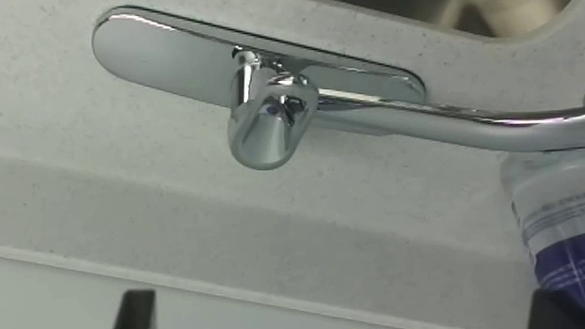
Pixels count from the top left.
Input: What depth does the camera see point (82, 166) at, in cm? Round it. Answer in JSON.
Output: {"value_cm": 59}
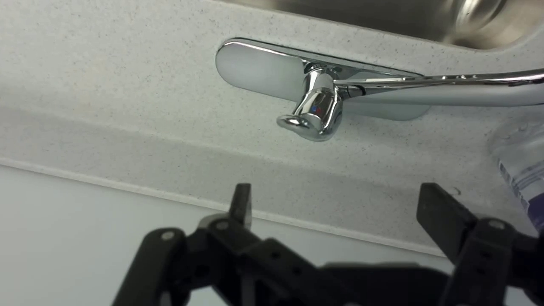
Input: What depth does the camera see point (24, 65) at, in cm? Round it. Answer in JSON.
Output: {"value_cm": 42}
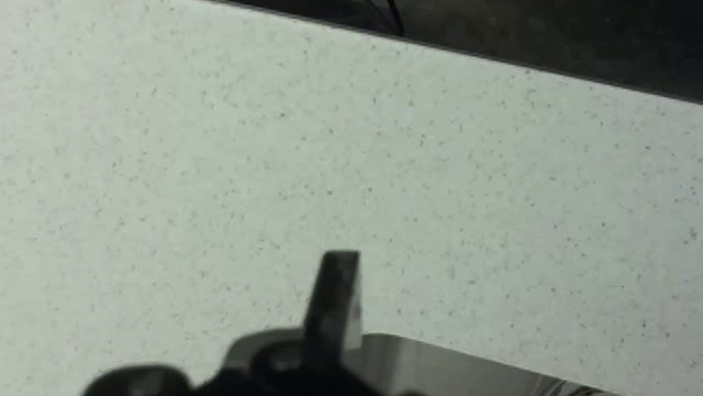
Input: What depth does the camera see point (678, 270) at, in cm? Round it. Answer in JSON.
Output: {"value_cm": 39}
